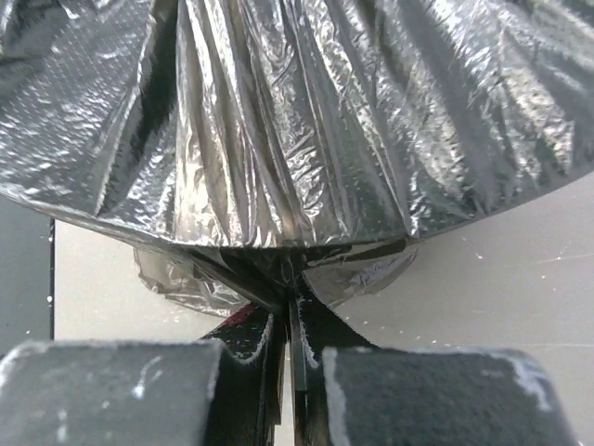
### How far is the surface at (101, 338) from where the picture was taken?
31.5 cm

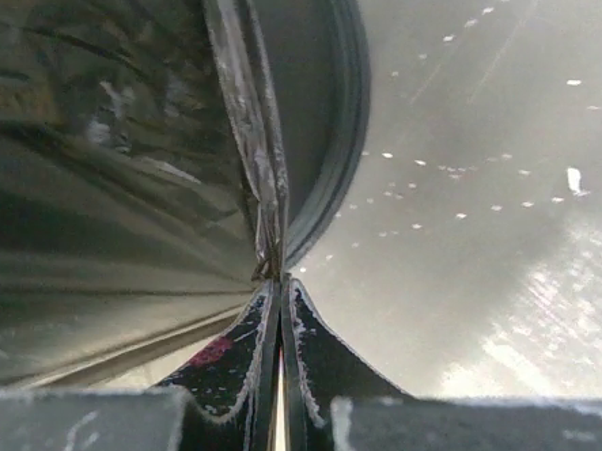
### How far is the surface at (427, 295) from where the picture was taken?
25.7 cm

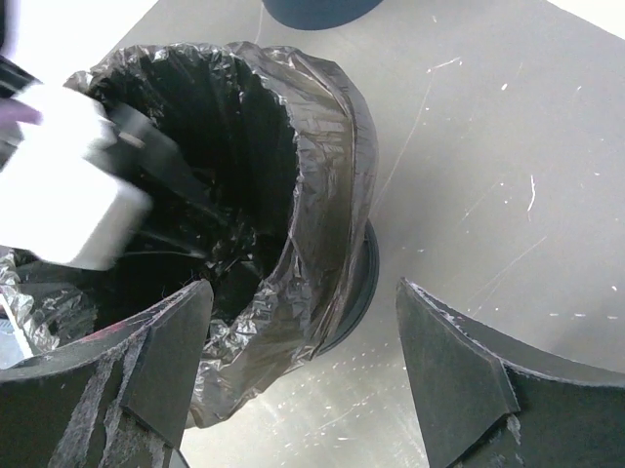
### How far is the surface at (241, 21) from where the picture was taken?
59.4 cm

